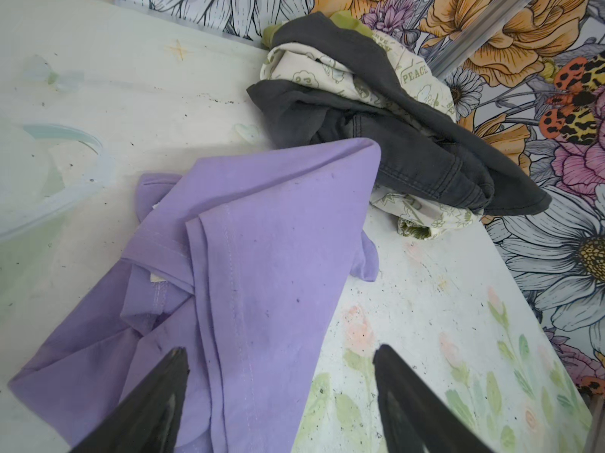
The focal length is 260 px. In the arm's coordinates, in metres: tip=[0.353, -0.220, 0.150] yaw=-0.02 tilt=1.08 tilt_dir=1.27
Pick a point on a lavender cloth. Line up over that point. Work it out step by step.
Lavender cloth: pixel (252, 240)
Spot straight below the gripper: (212, 373)
Error right in the picture ≈ 0.012 m
Error up in the picture ≈ 0.080 m
Picture right, in the arm's axes = (cos(yaw), sin(yaw)) = (cos(-0.02), sin(-0.02)) = (1.000, -0.020)
Picture up, in the arm's axes = (-sin(yaw), cos(yaw)) = (0.020, 1.000)
Move = error right · picture right + error up · picture up = 0.012 · (1.000, -0.020) + 0.080 · (0.020, 1.000) = (0.014, 0.080) m
Target = tip + move = (0.353, -0.220) + (0.014, 0.080) = (0.367, -0.140) m
Distance to move = √(0.014² + 0.080²) = 0.081 m
Lined up before the move (within 0.02 m)? 0.081 ≥ 0.02, so no
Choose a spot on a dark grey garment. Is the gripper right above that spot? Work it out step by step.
Dark grey garment: pixel (440, 164)
Spot straight below the gripper: (212, 373)
Error right in the picture ≈ 0.227 m
Error up in the picture ≈ 0.202 m
Picture right, in the arm's axes = (cos(yaw), sin(yaw)) = (cos(-0.02), sin(-0.02)) = (1.000, -0.020)
Picture up, in the arm's axes = (-sin(yaw), cos(yaw)) = (0.020, 1.000)
Move = error right · picture right + error up · picture up = 0.227 · (1.000, -0.020) + 0.202 · (0.020, 1.000) = (0.231, 0.197) m
Target = tip + move = (0.353, -0.220) + (0.231, 0.197) = (0.584, -0.023) m
Distance to move = √(0.231² + 0.197²) = 0.304 m
Lined up (within 0.02 m)? 0.304 ≥ 0.02, so no
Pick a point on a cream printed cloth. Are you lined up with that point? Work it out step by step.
Cream printed cloth: pixel (295, 63)
Spot straight below the gripper: (212, 373)
Error right in the picture ≈ 0.052 m
Error up in the picture ≈ 0.312 m
Picture right, in the arm's axes = (cos(yaw), sin(yaw)) = (cos(-0.02), sin(-0.02)) = (1.000, -0.020)
Picture up, in the arm's axes = (-sin(yaw), cos(yaw)) = (0.020, 1.000)
Move = error right · picture right + error up · picture up = 0.052 · (1.000, -0.020) + 0.312 · (0.020, 1.000) = (0.058, 0.311) m
Target = tip + move = (0.353, -0.220) + (0.058, 0.311) = (0.411, 0.091) m
Distance to move = √(0.058² + 0.311²) = 0.316 m
Lined up (within 0.02 m)? 0.316 ≥ 0.02, so no
